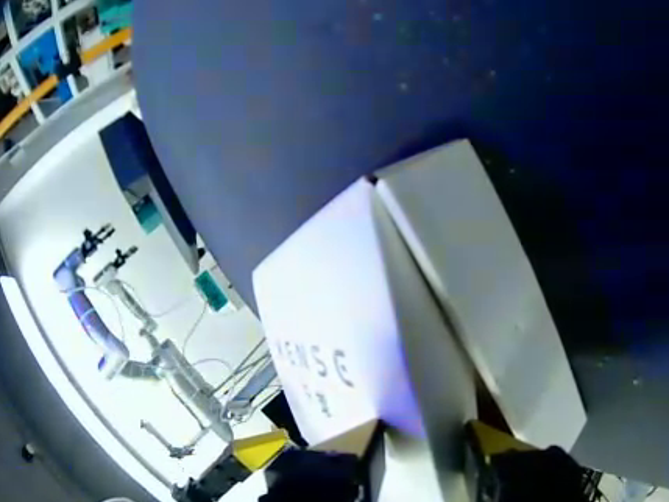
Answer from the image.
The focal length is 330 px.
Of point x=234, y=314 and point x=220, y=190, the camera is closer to point x=220, y=190.
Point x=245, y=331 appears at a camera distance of 305.5 cm.
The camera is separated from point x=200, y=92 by 25.5 cm.
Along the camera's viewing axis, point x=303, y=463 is 7.0 cm out.
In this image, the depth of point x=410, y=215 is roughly 8.3 cm.
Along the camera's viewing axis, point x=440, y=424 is 8.2 cm out.
